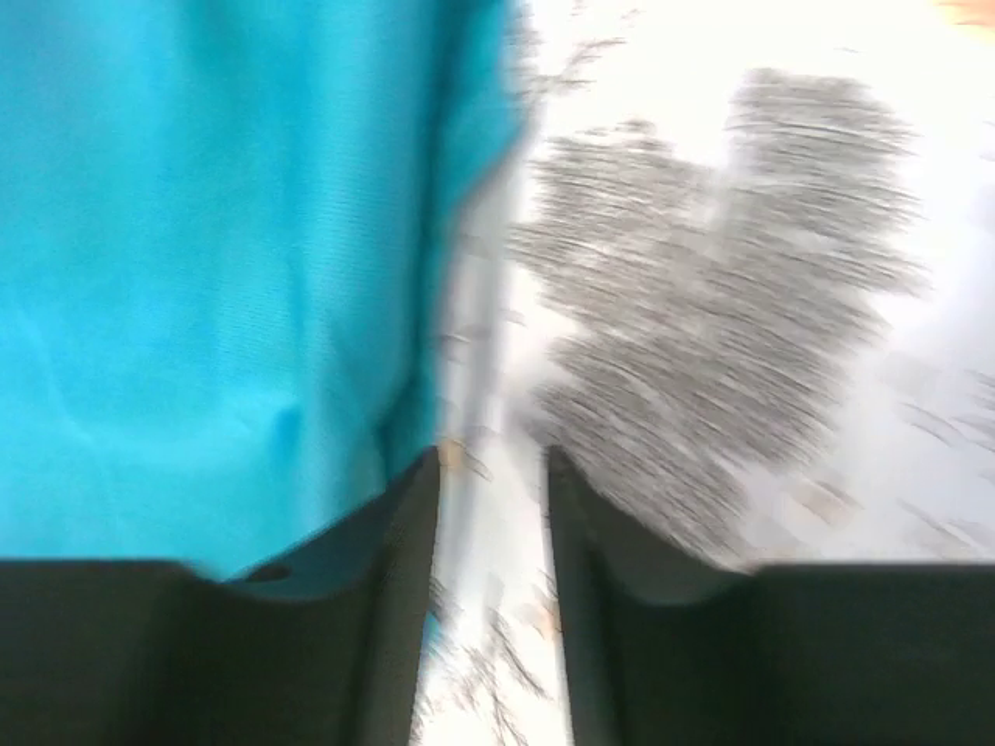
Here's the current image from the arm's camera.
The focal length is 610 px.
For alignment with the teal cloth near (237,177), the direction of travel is left.
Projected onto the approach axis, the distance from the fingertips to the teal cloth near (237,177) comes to 60 millimetres.
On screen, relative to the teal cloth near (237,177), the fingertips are lower.
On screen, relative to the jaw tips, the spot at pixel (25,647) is lower.
